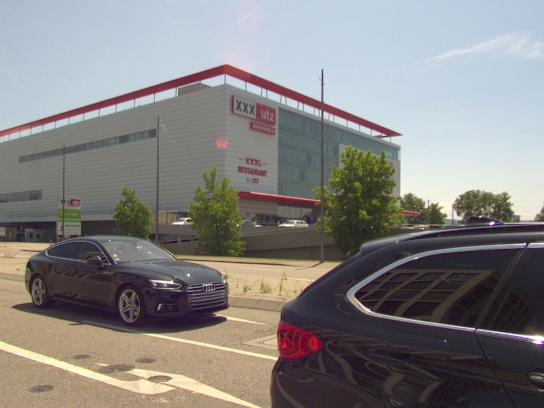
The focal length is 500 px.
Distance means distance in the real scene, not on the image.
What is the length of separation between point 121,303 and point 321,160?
81.3 ft

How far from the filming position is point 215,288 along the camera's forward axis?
7839mm

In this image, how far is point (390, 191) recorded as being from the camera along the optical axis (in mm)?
34678

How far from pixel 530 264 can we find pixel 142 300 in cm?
596

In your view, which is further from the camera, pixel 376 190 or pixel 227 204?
pixel 227 204

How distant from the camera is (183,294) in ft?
24.2

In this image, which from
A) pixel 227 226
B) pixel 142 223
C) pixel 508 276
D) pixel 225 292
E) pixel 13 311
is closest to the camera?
pixel 508 276

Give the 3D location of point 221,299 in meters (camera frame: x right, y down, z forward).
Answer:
(-0.80, 1.46, 7.84)

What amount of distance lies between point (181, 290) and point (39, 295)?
11.6 feet

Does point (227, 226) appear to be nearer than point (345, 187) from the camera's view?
No

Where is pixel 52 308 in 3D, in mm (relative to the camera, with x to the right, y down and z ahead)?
(-4221, 1953, 9119)

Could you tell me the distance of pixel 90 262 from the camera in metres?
7.90

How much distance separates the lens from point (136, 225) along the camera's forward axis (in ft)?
163

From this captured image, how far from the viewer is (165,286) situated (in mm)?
7309

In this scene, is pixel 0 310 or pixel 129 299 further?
pixel 0 310

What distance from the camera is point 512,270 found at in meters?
2.21

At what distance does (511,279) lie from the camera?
7.19 ft

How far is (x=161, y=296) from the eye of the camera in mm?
7226

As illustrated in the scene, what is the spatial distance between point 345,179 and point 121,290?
28.4 meters

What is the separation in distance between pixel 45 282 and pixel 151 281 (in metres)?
3.10

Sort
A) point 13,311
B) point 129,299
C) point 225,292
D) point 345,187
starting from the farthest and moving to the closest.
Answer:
point 345,187 → point 13,311 → point 225,292 → point 129,299

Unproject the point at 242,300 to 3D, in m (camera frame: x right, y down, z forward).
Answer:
(-0.58, 1.85, 9.80)

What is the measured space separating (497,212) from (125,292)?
19.4ft
